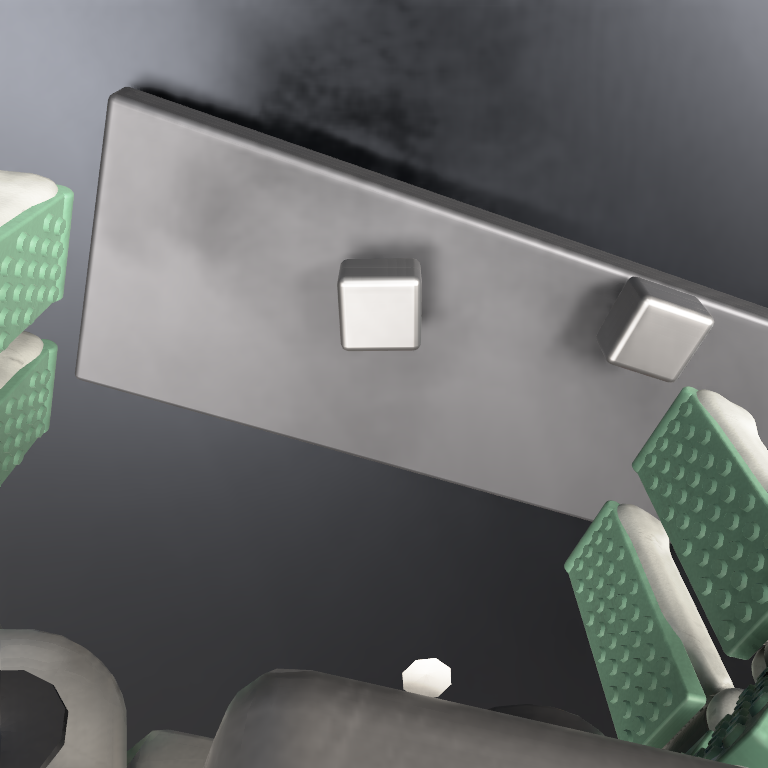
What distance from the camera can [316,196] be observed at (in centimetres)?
16.7

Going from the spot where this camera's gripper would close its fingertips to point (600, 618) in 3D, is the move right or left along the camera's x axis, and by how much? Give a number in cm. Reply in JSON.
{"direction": "right", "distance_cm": 4.7}

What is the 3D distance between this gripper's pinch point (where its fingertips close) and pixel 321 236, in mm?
55

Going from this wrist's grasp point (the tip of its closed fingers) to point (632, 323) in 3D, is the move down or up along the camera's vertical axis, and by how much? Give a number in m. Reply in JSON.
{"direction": "up", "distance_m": 0.019}

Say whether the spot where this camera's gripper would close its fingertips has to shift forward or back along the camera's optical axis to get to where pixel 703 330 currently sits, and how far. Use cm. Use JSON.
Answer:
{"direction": "forward", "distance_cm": 3.3}

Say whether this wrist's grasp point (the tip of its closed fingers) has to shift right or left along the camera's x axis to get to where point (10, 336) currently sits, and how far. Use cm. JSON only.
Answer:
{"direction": "left", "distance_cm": 5.1}

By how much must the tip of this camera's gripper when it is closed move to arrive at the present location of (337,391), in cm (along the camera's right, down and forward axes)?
(-0.8, -0.2, 6.1)

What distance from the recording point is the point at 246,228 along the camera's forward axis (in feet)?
0.564

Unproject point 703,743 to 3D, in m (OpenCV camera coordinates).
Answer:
(0.047, 0.052, 0.102)

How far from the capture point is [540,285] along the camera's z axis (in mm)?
179

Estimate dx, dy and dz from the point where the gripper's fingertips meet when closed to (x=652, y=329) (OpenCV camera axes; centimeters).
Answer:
(7.0, -1.7, 3.3)

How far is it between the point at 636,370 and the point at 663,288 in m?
0.021

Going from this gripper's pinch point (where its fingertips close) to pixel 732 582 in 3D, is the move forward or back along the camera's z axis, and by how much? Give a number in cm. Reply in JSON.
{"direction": "back", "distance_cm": 3.0}

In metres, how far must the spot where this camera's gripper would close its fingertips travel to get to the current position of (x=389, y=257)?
0.053

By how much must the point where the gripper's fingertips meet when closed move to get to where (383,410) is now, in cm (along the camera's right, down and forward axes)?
(0.5, 0.3, 6.4)

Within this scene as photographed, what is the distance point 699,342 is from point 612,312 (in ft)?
0.071

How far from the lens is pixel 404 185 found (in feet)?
0.567

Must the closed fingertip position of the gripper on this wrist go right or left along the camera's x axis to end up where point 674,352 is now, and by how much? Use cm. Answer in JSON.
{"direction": "right", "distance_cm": 7.6}

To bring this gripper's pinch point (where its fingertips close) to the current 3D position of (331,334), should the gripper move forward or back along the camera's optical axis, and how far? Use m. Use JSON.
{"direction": "forward", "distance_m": 0.051}

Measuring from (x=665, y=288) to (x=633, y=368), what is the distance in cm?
2.1
